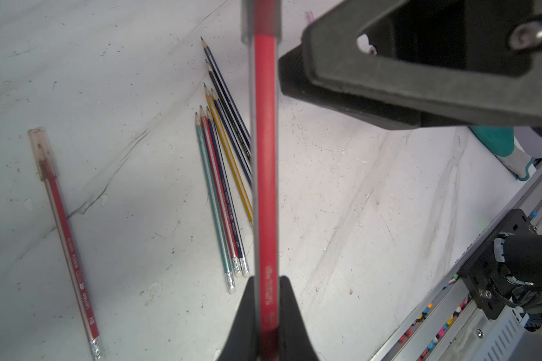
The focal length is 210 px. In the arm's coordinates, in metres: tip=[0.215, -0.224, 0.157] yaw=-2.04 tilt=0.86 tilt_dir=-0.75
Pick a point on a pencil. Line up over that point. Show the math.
Pencil: pixel (225, 259)
Spot straight below the gripper: (230, 267)
Gap right in the image ≈ -0.005 m
Gap up in the image ≈ 0.007 m
Image right, in the arm's axes = (cos(yaw), sin(yaw)) = (cos(-2.04), sin(-2.04)) = (-0.452, -0.892)
Image up, in the arm's axes = (-sin(yaw), cos(yaw)) = (0.892, -0.452)
Move = gap right × image right + gap up × image up = -0.005 × (-0.452, -0.892) + 0.007 × (0.892, -0.452) = (0.009, 0.001) m
New position = tip + move = (0.215, -0.224) + (0.009, 0.001) = (0.224, -0.223) m
Distance to move = √(0.009² + 0.001²) = 0.009 m
Lined up already (within 0.02 m)? 0.009 < 0.02, so yes
